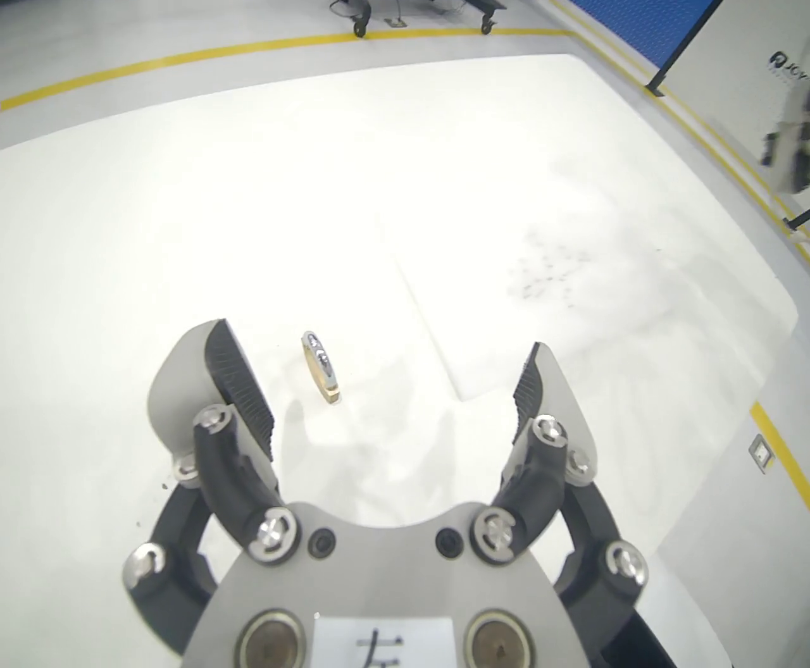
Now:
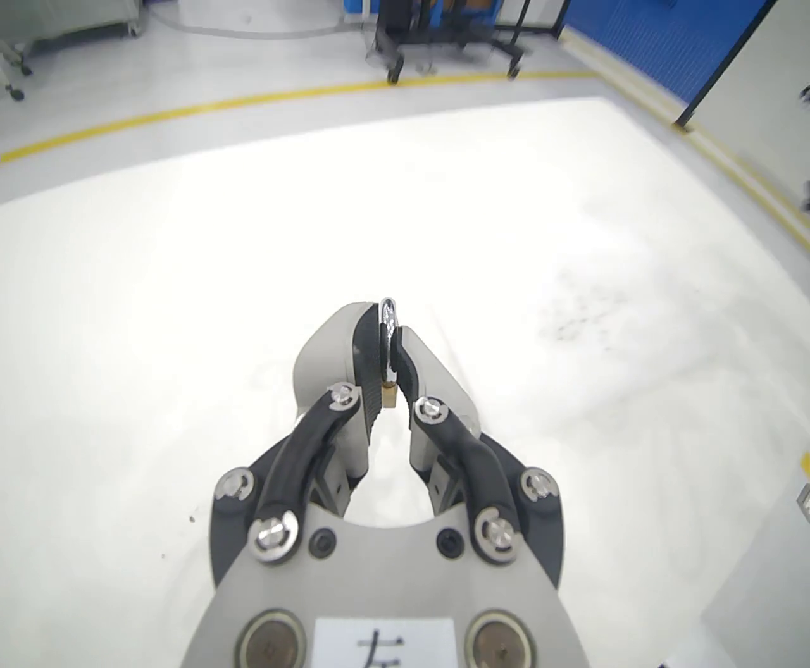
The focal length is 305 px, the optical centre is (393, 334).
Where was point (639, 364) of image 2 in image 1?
[600, 320]
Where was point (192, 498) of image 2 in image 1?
[163, 466]
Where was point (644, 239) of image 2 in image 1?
[610, 199]
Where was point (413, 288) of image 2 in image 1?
[381, 249]
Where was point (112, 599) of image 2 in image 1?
[90, 570]
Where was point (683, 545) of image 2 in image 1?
[639, 486]
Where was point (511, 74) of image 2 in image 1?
[484, 30]
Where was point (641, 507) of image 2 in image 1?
[600, 452]
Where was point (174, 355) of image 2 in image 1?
[132, 324]
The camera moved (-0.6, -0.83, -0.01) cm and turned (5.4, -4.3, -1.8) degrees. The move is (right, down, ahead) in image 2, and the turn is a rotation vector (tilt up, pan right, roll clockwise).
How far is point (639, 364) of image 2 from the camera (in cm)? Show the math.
Match in image 1: (600, 320)
Lens distortion: too large to triangulate
Depth ~ 28.2 cm
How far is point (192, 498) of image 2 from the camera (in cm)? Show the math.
Match in image 1: (163, 466)
Lens distortion: too large to triangulate
Depth ~ 18.7 cm
